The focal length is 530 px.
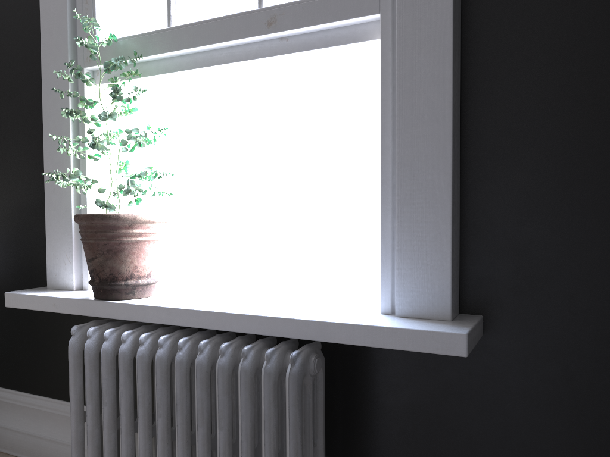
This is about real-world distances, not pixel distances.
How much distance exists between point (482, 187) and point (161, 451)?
142 centimetres

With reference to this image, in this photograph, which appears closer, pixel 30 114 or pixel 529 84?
pixel 529 84

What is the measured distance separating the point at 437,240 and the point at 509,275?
10.5 inches

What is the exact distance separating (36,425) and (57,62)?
1.80 m

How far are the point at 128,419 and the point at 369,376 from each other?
2.94 feet

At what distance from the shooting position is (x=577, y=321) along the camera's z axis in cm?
160

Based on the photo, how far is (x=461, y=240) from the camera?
5.73ft

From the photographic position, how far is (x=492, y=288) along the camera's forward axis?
67.2 inches

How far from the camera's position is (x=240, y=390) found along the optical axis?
169 cm

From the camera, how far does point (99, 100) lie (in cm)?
241

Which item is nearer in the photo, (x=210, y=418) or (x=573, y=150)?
(x=573, y=150)

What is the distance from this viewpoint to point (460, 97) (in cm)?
172

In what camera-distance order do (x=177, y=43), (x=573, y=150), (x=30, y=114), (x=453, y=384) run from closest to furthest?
1. (x=573, y=150)
2. (x=453, y=384)
3. (x=177, y=43)
4. (x=30, y=114)

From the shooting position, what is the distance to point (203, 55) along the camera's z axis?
211 cm

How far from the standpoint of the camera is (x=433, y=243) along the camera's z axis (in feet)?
5.41

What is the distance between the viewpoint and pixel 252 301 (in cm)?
205

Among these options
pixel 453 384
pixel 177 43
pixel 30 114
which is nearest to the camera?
pixel 453 384

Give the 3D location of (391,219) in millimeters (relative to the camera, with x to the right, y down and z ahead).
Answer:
(286, -63, 1741)

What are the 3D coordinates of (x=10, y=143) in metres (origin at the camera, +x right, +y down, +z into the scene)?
(-1.53, -0.49, 2.74)

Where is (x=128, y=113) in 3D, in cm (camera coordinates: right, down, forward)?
(-77, -54, 229)

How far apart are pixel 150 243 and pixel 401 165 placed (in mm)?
1049

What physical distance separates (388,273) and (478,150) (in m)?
0.49

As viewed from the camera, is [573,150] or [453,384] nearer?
[573,150]
